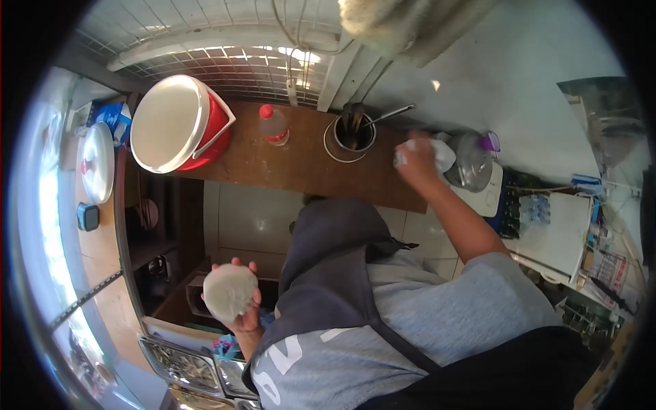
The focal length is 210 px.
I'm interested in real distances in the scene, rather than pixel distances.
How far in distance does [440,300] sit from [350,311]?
0.074 m

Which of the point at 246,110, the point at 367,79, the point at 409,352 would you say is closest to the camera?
the point at 409,352

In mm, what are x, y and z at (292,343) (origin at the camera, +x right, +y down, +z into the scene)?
(-36, 103, 149)

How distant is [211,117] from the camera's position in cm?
46.4

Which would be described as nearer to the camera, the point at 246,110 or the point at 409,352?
the point at 409,352

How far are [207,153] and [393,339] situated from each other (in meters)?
0.802

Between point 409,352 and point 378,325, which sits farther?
point 378,325

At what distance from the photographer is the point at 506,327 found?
97 mm

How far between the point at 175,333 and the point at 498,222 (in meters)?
1.756

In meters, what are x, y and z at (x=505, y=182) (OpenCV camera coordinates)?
(1.116, -0.240, 1.034)

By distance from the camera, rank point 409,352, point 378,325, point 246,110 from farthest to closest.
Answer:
point 246,110 → point 378,325 → point 409,352

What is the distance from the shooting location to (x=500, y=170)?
3.123 ft

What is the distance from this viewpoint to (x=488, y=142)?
2.254 feet

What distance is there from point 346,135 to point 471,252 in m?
0.549

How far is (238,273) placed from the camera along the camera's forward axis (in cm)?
33.2

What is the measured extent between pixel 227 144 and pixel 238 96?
0.209m

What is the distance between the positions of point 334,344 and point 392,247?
201 mm

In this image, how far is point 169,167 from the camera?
1.226ft

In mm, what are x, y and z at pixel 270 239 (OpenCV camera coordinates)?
(-387, 123, 1194)

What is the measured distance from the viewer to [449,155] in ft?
1.702

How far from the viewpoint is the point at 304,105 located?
2.380 feet

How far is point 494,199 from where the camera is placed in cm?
96.0
